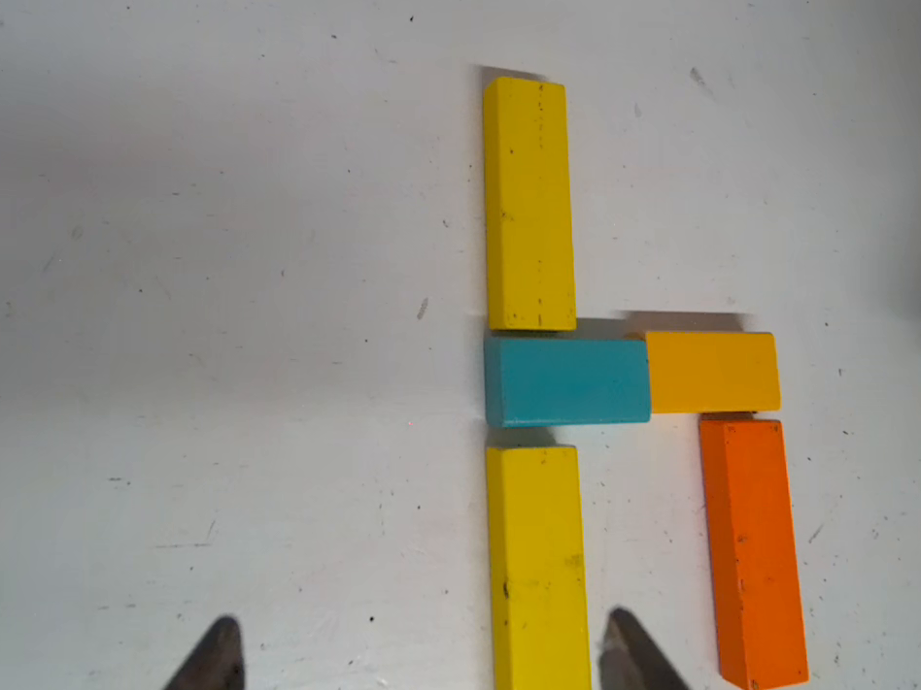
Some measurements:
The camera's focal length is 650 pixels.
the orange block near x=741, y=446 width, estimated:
3.2 cm.
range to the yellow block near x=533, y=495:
22.3 cm.
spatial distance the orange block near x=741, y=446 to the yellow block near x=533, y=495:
9.0 cm.
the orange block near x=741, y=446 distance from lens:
25.1 cm.
